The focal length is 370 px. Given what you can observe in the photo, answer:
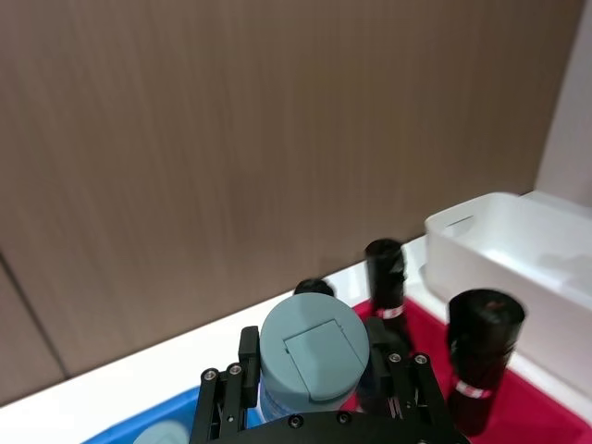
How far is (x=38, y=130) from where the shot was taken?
1.111 ft

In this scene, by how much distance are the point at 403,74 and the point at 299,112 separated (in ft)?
0.590

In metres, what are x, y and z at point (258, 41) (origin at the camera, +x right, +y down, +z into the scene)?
(-0.045, -0.201, 0.415)

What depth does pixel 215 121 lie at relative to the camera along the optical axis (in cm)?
42.4

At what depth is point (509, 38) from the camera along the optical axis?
0.608 meters

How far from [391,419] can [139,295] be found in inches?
15.59

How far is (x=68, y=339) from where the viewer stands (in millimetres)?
421

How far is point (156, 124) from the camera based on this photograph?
392 mm

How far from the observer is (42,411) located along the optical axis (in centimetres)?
42.2

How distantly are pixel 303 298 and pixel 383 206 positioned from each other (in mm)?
467

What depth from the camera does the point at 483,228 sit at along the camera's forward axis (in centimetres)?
61.5

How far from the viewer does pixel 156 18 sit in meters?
0.358

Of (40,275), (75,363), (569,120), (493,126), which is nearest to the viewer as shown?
(40,275)

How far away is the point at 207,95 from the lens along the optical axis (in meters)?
0.409

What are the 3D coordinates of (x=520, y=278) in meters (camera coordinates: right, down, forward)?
(0.256, 0.071, 0.416)

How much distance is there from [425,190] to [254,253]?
33.6cm

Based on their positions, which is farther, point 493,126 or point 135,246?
point 493,126

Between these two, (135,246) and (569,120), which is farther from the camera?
(569,120)

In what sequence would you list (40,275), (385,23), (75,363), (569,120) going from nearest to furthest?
(40,275) → (75,363) → (385,23) → (569,120)

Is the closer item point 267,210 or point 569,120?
point 267,210

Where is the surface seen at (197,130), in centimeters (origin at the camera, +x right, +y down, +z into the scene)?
(-11.5, -9.9, 41.7)

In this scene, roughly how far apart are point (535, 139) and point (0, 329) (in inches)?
37.31

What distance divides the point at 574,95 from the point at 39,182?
3.001ft
